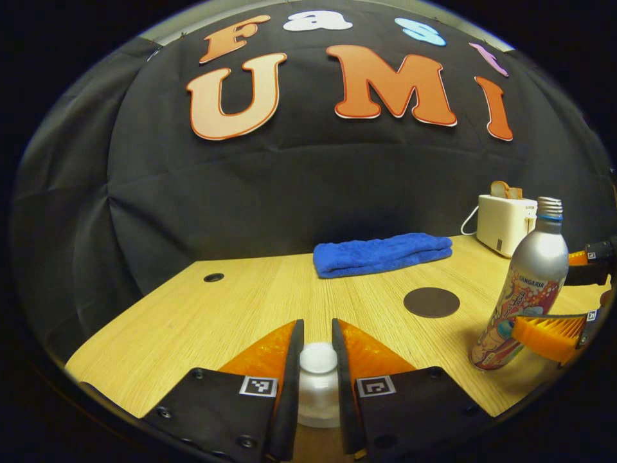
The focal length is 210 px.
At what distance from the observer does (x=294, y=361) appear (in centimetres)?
9.0

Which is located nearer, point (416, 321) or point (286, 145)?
point (416, 321)

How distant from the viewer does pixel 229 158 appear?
504 millimetres

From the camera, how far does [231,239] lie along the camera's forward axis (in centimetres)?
58.4

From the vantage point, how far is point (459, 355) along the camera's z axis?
14.6 centimetres

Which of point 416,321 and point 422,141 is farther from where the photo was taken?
point 422,141

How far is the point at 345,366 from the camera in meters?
0.083

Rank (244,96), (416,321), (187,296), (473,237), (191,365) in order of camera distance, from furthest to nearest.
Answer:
(473,237), (244,96), (187,296), (416,321), (191,365)

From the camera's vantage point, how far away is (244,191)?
1.748 feet

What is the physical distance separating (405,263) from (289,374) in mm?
415

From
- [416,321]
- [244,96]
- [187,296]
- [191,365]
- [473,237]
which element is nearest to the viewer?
[191,365]

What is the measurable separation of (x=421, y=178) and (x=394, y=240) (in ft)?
0.709

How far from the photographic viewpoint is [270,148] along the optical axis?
495mm

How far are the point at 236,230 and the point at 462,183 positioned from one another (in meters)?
0.709

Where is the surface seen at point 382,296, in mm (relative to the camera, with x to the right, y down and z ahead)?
(127, 128, 323)

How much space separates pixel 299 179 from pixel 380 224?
26.3cm

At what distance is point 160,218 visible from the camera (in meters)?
0.537

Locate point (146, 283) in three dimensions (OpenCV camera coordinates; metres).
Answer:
(-0.598, 0.214, 0.563)

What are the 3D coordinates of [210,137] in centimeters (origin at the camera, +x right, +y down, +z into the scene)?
(-27.9, -30.4, 48.1)

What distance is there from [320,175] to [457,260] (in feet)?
1.412

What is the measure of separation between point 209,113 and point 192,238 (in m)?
0.438

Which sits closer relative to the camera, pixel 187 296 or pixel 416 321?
pixel 416 321

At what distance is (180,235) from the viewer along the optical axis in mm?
570
